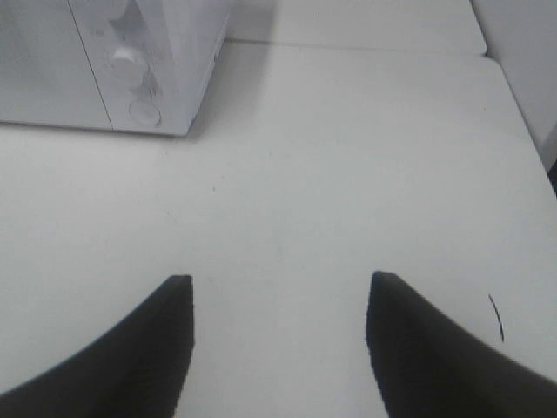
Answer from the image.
From the hand's current position, the microwave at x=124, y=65 is to the left.
In the wrist camera image, pointing straight at the microwave requires the gripper to move up.
Along where the gripper points, the separation between its tips and the microwave is 356 mm.
